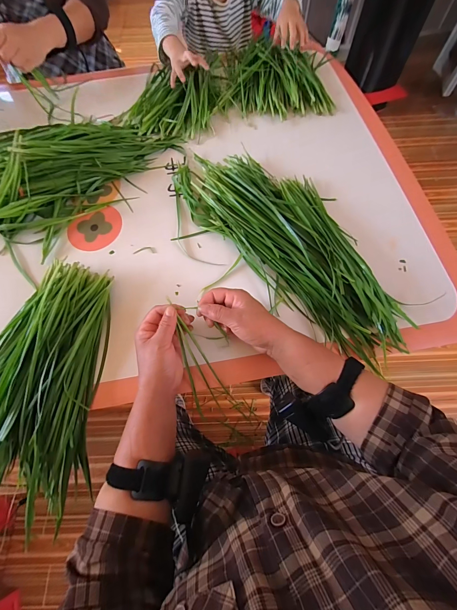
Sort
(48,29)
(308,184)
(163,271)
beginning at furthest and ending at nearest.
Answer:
1. (48,29)
2. (308,184)
3. (163,271)

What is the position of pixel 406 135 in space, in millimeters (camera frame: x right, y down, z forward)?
(1055, -1003, 1609)

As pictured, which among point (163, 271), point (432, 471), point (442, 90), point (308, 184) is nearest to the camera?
point (432, 471)

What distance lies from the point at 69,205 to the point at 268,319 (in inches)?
16.09

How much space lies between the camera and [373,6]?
121.5cm

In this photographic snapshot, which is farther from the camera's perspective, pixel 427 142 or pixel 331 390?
pixel 427 142

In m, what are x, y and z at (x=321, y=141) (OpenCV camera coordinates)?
(0.182, -0.319, 0.531)

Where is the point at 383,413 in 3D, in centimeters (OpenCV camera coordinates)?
(17.1, 11.9, 29.9)

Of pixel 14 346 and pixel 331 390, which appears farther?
pixel 14 346

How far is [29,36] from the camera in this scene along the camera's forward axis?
54.7 cm

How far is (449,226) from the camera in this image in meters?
1.292

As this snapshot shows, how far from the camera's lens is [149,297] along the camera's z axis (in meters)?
0.432

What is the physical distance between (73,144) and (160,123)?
7.09 inches

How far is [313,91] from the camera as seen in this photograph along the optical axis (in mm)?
577

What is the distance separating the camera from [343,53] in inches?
61.61

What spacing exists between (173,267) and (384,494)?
1.253ft

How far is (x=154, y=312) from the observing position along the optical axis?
1.157 feet

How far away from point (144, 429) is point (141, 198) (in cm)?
39.5

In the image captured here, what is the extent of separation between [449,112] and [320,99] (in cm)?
153.0

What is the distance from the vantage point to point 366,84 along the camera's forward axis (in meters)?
1.453

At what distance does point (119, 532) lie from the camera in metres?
0.264

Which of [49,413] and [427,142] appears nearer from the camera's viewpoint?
[49,413]

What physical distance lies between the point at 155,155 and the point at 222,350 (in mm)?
420
